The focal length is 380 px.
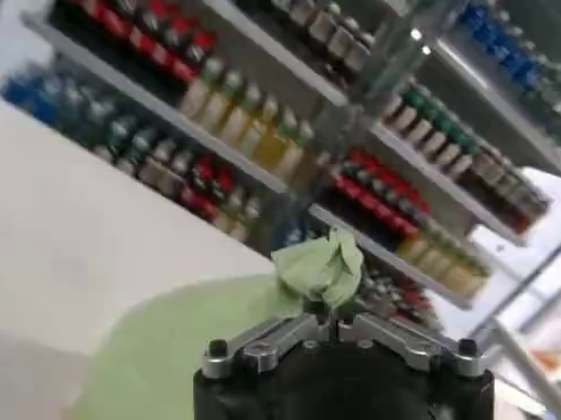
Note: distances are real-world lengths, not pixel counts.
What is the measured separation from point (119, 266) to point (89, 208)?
9.5cm

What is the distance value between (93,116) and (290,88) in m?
0.712

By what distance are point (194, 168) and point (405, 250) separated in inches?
34.01

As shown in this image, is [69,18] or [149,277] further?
[69,18]

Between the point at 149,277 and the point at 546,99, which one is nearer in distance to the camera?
the point at 149,277

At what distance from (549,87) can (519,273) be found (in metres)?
1.348

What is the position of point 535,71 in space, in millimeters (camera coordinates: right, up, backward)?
(938, 511, -1317)

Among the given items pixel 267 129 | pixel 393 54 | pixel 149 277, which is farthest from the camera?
pixel 267 129

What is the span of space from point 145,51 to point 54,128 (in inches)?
14.59

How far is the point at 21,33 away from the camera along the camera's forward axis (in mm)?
1505

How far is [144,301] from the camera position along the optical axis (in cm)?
38.6

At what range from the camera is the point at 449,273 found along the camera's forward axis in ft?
4.983

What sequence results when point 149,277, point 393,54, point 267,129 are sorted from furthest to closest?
point 267,129, point 393,54, point 149,277

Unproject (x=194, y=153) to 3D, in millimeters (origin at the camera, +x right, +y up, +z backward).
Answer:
(-317, 211, -1442)

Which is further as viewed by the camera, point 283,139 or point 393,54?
point 283,139

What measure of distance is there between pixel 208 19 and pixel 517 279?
2.259 m

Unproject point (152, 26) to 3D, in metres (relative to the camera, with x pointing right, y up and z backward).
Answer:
(-0.373, 0.538, -1.139)

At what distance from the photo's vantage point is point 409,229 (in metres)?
1.437

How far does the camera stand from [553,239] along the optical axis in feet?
7.084

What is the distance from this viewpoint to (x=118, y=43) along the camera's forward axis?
1158 millimetres

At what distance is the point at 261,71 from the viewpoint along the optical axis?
1.473 m

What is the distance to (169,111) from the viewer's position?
120.1cm

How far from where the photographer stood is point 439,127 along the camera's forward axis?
4.416ft
